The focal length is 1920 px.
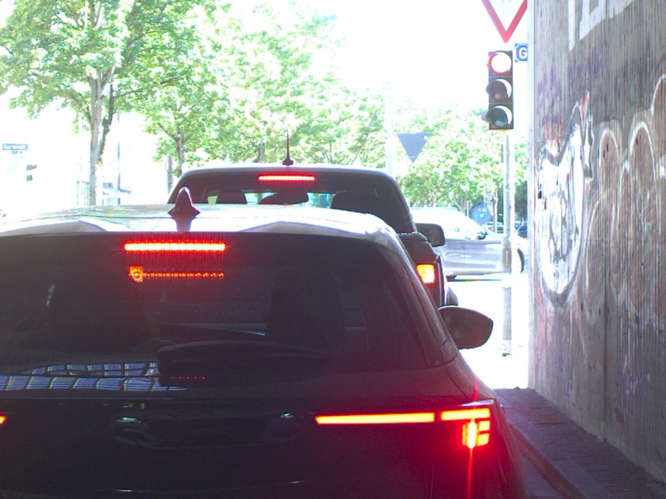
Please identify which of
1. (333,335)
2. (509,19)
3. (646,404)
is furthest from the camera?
(509,19)

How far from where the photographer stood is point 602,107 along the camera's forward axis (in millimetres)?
12724

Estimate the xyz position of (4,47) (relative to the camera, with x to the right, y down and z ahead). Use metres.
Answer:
(-9.56, -5.83, 56.00)

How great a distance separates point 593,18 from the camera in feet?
43.0

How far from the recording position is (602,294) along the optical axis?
12.7 m

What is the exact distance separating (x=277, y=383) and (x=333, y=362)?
0.25 m

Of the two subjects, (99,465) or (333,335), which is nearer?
(99,465)

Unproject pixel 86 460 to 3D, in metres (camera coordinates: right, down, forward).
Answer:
(-0.55, 0.47, 4.30)

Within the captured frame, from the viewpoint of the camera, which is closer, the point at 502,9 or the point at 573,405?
the point at 573,405

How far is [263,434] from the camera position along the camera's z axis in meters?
4.28

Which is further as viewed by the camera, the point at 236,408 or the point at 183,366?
the point at 183,366

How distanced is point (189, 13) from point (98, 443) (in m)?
53.0

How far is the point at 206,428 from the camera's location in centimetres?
423

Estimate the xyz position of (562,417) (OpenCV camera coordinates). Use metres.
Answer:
(1.65, 1.20, 13.78)

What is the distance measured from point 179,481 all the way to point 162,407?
0.20m

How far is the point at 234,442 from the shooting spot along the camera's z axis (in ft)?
14.1

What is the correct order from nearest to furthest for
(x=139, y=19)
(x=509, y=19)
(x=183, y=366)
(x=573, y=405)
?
1. (x=183, y=366)
2. (x=573, y=405)
3. (x=509, y=19)
4. (x=139, y=19)

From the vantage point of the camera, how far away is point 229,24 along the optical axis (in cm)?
6694

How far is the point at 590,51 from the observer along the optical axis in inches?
519

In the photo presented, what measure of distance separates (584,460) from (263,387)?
7.20 meters

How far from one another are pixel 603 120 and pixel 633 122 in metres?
1.36

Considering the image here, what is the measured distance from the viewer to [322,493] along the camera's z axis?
4.35 meters

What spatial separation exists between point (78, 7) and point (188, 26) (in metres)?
5.59
